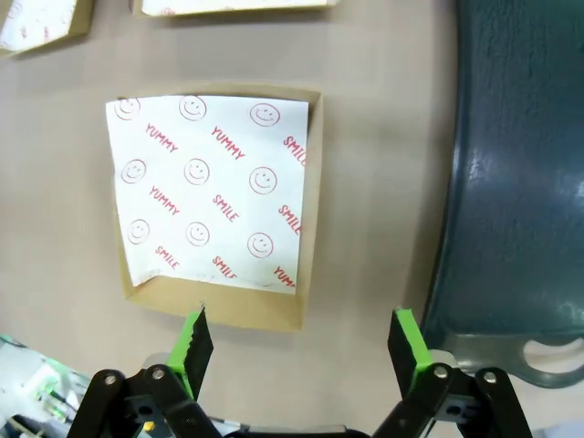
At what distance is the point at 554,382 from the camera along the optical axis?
180mm

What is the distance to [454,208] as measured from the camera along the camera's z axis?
0.628ft

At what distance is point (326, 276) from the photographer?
0.730ft

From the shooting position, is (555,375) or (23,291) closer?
(555,375)

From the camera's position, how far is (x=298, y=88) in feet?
0.61

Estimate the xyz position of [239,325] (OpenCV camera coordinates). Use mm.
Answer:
(-34, 63, 204)

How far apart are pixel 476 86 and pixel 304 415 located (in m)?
0.29

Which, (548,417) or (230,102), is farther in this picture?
(548,417)

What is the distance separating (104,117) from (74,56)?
6.9 cm

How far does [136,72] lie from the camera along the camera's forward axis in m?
0.20

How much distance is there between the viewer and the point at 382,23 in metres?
0.18

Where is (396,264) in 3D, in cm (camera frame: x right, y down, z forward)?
(7.0, 2.5, 21.4)

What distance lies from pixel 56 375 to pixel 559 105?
0.81 m

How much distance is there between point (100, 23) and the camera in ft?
0.64

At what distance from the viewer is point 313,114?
190 millimetres

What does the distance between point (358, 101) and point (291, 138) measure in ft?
0.16

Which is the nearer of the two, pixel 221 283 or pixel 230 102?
pixel 230 102
